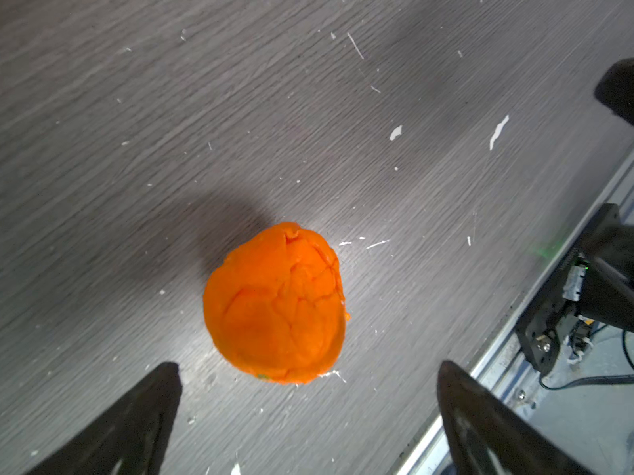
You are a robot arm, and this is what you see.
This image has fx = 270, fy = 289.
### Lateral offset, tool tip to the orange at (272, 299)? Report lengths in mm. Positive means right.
-10

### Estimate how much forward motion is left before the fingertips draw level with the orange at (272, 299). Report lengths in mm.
8

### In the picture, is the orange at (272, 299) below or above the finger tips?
above

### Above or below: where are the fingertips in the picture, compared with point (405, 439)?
above

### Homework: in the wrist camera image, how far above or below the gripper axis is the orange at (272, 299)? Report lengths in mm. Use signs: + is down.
-27

